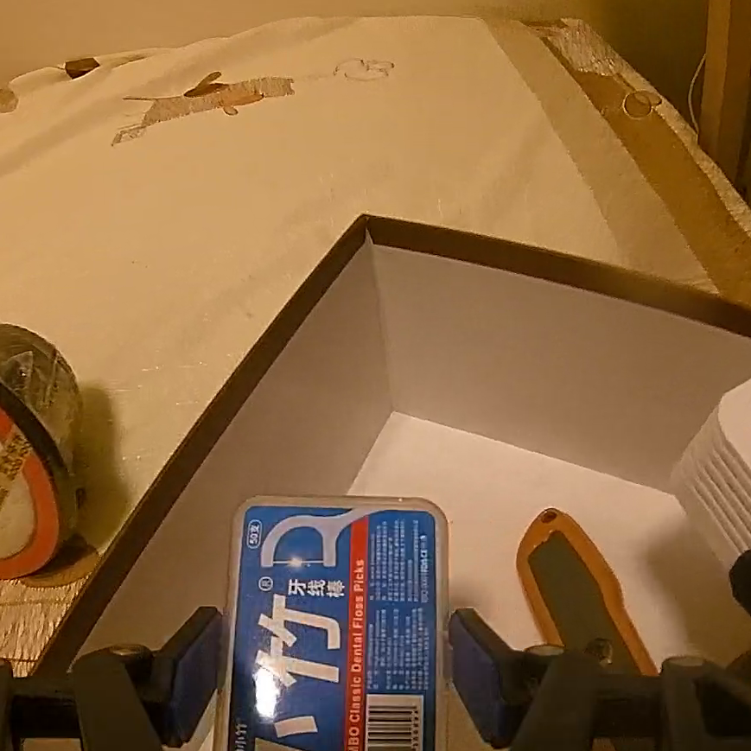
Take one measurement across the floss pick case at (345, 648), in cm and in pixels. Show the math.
Actual size ~ 4.8 cm
Edge pixels: (229, 646), (441, 650)
Apparent size = sqrt((441 - 229)**2 + (650 - 646)**2) = 212 px
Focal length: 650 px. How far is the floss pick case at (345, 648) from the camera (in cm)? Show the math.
Distance = focal length * actual size / apparent size = 650 * 4.8 / 212 = 14.7 cm
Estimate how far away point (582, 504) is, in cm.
28.3
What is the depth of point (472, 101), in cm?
53.0
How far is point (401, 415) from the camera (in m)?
0.33
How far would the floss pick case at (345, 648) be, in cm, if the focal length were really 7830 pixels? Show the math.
Distance = focal length * actual size / apparent size = 7830 * 4.8 / 212 = 177.3 cm
